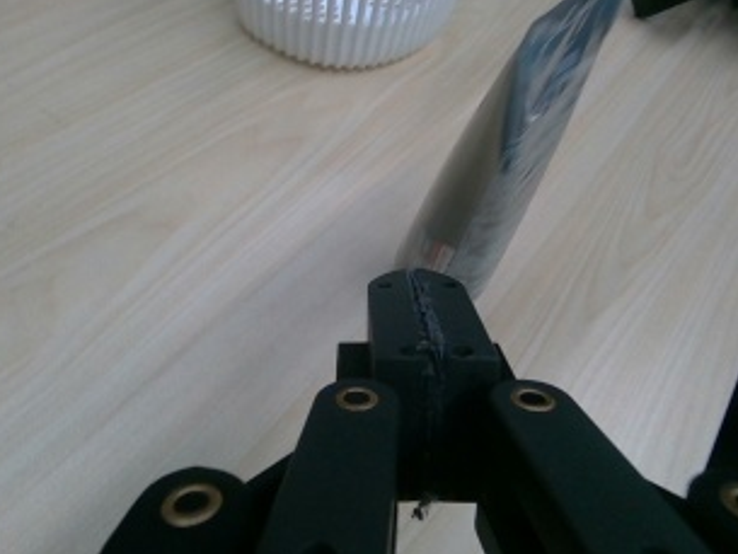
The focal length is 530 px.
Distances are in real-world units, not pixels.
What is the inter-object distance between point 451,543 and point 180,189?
18.8cm

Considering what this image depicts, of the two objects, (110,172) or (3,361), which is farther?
(110,172)

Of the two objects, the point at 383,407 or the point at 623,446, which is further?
the point at 623,446

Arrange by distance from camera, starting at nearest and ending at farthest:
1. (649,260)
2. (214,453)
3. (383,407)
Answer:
(383,407) → (214,453) → (649,260)

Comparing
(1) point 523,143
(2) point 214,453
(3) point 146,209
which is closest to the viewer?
(1) point 523,143

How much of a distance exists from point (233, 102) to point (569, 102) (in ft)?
0.630

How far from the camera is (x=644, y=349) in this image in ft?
0.789

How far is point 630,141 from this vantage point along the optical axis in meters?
0.316

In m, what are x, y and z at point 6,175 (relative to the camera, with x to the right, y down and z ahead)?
(-0.163, -0.046, 0.233)

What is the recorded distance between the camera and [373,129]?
0.939ft

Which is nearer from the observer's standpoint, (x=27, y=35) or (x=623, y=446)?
(x=623, y=446)

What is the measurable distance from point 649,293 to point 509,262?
72mm

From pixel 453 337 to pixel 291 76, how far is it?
248mm

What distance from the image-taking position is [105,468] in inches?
7.06

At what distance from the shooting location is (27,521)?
0.167 m

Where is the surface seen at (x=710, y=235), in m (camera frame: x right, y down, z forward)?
(0.186, -0.022, 0.286)

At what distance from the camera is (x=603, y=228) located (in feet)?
0.904

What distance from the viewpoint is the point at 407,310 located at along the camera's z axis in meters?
0.105

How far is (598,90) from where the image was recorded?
1.109ft

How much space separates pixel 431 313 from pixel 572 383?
0.147 metres

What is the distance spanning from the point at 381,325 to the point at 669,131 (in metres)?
0.314

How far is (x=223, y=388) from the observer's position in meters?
0.200

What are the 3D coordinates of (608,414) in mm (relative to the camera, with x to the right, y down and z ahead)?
(101, 58, 220)
